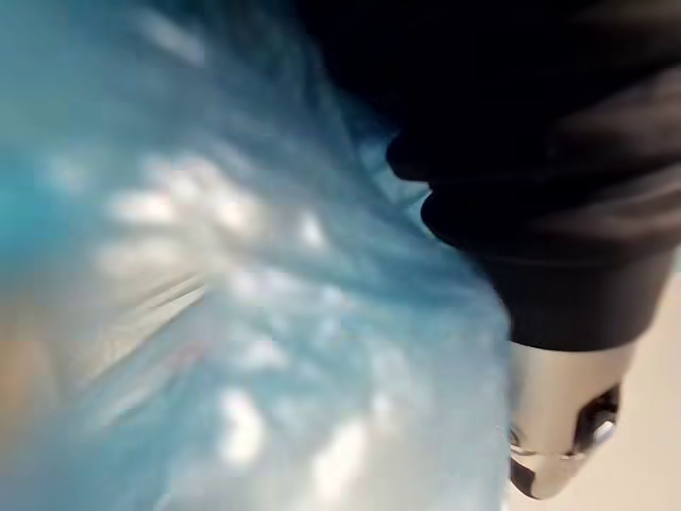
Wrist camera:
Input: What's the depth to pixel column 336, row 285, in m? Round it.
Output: 0.12 m.
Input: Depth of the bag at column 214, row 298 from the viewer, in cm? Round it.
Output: 11 cm.
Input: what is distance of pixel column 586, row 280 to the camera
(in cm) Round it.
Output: 12 cm.
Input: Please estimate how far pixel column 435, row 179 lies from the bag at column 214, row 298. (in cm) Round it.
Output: 9 cm.
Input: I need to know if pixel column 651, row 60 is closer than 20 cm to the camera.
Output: Yes.
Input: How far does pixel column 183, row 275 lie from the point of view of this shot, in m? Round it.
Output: 0.10 m.
